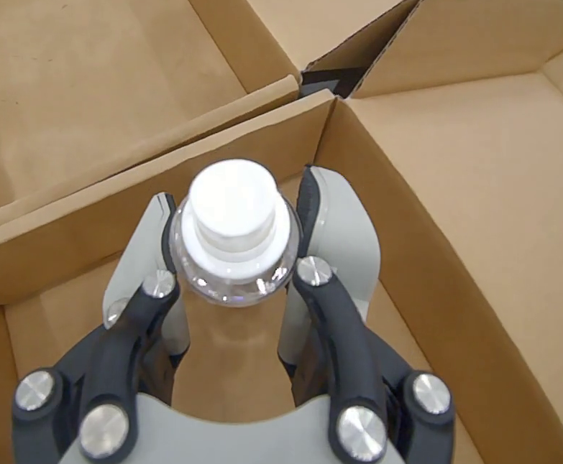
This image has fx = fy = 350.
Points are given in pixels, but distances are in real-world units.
* **d(the spot at pixel (x=538, y=431), the spot at pixel (x=12, y=128)):** 0.338 metres
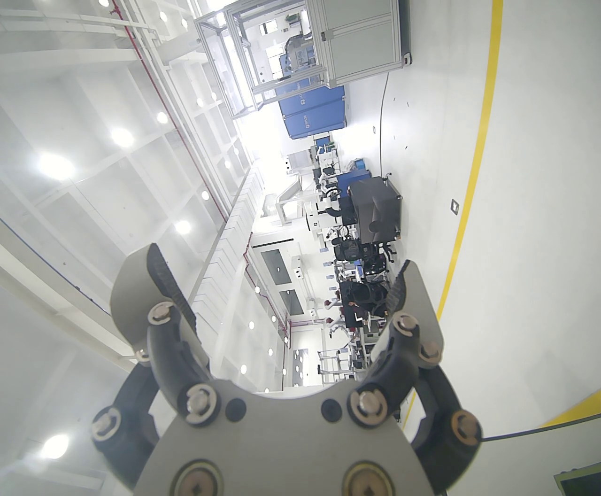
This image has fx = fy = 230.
* **d(the spot at pixel (x=163, y=112), the spot at pixel (x=415, y=23)):** 5.281 metres
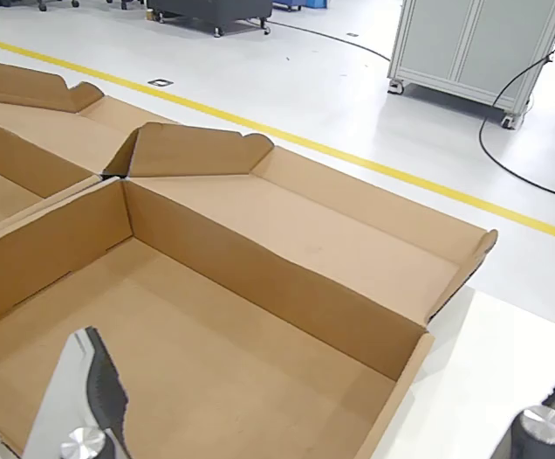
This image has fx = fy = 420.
* **d(the spot at pixel (x=393, y=177), the spot at pixel (x=251, y=76)):** 1.480 metres
